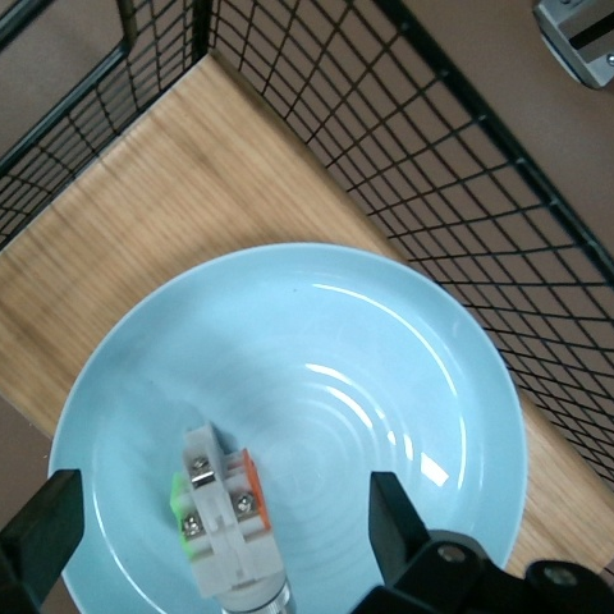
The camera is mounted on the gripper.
For the tool tip to get to the small white red-banded button at x=225, y=525, move it 1 mm left, 12 mm down and 5 mm forward.
